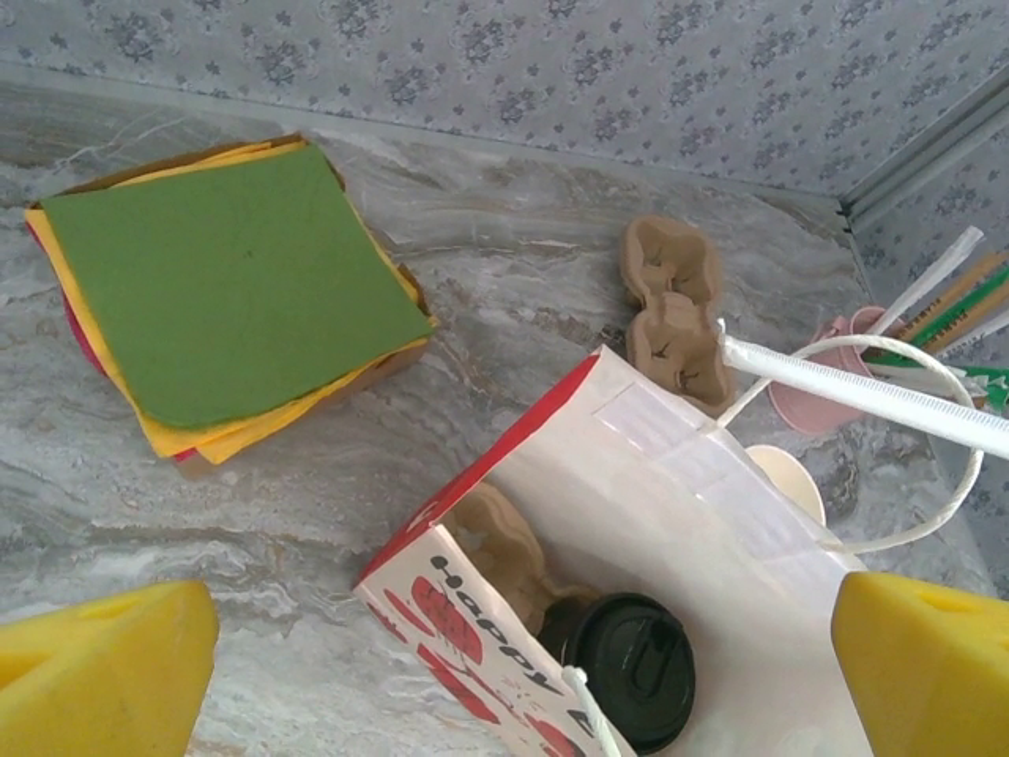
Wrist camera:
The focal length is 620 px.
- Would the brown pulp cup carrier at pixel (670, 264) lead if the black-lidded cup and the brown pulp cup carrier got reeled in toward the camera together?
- no
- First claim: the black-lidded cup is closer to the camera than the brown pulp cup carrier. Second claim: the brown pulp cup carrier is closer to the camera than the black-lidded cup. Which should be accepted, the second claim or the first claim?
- the first claim
